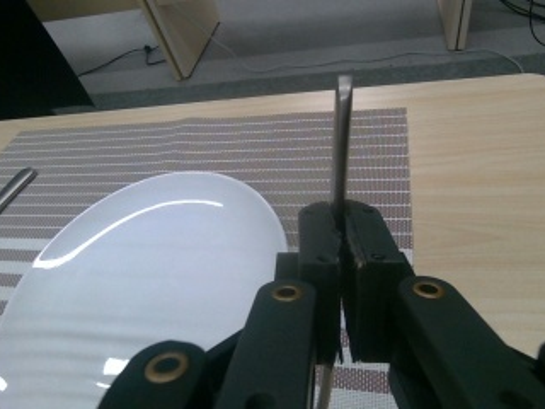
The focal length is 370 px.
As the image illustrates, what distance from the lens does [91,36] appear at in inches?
91.38

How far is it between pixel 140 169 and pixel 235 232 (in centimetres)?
14.0

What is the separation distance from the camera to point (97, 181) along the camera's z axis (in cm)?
36.6

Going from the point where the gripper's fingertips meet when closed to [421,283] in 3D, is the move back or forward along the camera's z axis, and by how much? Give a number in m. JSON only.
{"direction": "back", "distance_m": 0.041}

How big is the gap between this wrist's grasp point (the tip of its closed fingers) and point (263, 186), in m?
0.202

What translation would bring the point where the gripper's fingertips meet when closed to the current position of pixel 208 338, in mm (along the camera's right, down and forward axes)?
(-57, 76, 121)

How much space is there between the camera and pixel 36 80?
1396 mm

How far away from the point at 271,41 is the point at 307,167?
1.691 m

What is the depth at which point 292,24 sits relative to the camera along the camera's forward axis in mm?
1896

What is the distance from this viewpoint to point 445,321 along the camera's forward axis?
5.9 centimetres

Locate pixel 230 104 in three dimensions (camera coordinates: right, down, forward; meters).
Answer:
(-0.043, -0.106, 0.398)

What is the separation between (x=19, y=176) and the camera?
39.2 cm

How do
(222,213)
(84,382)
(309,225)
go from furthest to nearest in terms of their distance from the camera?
(222,213)
(84,382)
(309,225)

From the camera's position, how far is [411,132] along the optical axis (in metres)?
0.309

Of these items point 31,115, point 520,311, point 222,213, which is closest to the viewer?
point 520,311

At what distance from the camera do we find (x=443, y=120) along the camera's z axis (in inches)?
12.17

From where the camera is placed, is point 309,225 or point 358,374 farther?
point 358,374

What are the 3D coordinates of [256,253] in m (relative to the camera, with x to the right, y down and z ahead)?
(-0.011, 0.034, 0.260)

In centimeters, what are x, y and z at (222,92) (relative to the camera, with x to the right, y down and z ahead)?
(-21.2, -48.1, 161.5)

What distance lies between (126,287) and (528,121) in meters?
0.337

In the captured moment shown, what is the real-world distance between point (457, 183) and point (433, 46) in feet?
4.937

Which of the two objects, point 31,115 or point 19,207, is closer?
point 19,207

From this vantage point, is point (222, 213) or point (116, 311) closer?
point (116, 311)

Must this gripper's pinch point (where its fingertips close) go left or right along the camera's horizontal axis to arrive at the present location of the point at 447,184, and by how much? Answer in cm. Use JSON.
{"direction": "right", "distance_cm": 11.2}

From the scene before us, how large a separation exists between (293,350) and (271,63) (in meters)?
1.761

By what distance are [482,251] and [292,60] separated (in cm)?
160.1

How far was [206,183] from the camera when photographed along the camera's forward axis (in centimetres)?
30.5
